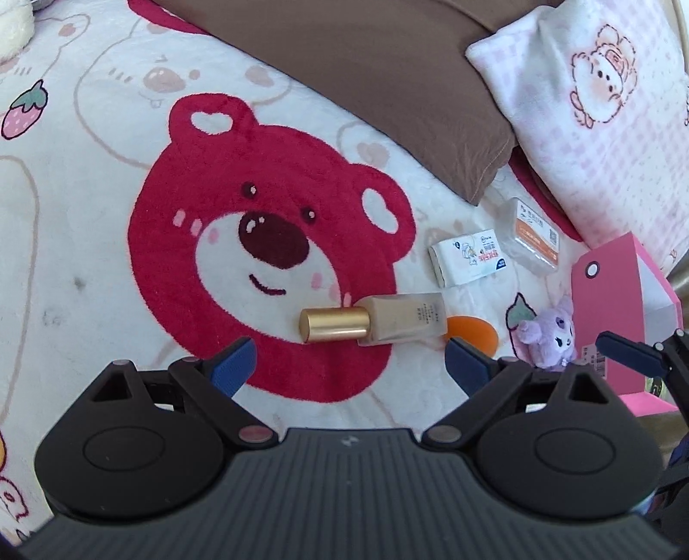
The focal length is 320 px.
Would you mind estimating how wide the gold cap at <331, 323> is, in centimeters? A gripper closing on the gold cap at <331, 323> needs an opening of about 2.2cm.
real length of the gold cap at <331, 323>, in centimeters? Physically, the gold cap at <331, 323> is about 4.9cm in length.
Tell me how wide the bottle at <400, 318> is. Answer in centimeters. Width-wise, the bottle at <400, 318> comes in at 3.4cm.
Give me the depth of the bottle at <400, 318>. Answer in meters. From the viewpoint of this photo, the bottle at <400, 318> is 0.225m away.
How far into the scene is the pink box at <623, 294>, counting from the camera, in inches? Along the camera's viewing axis, the pink box at <623, 294> is 10.9in out.
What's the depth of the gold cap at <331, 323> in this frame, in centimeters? The distance from the camera to the gold cap at <331, 323> is 21.3cm.
